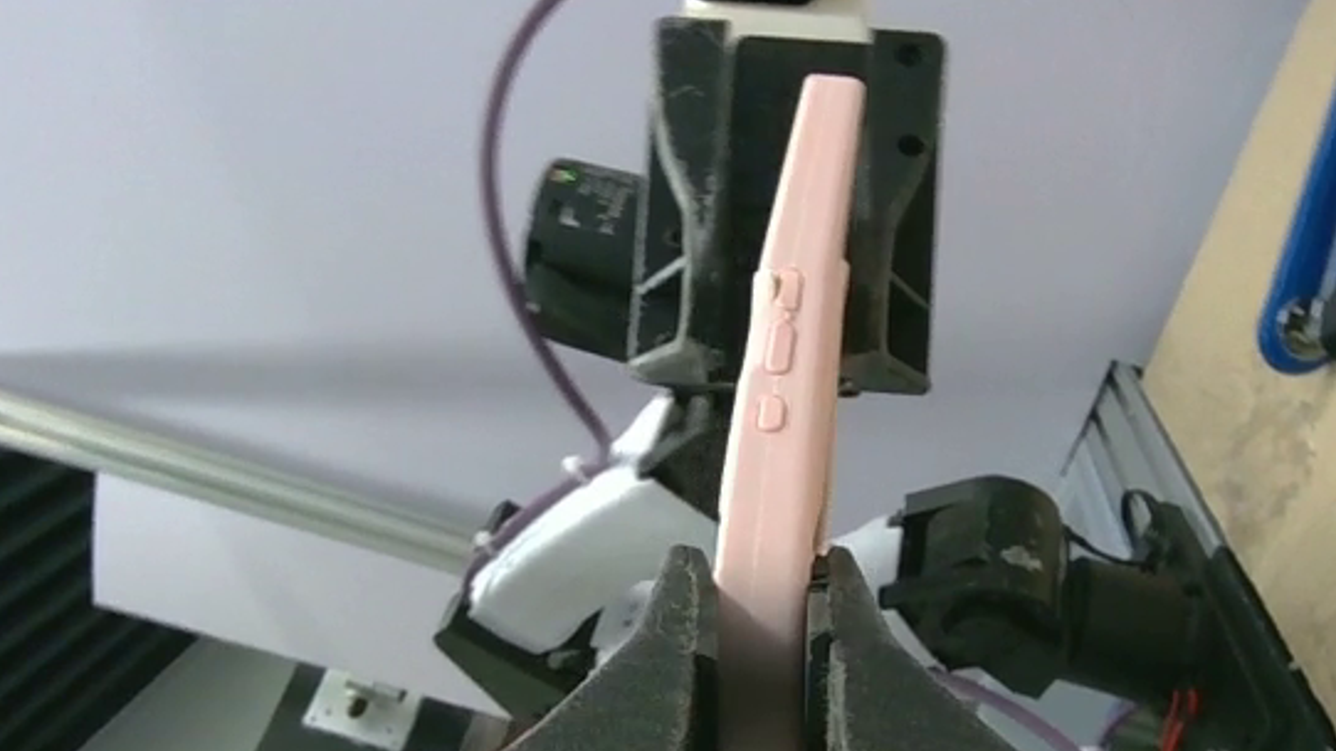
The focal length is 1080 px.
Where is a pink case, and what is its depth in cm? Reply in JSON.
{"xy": [784, 436], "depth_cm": 13.8}
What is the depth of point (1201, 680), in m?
0.496
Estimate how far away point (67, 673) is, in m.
3.132
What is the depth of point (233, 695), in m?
3.455
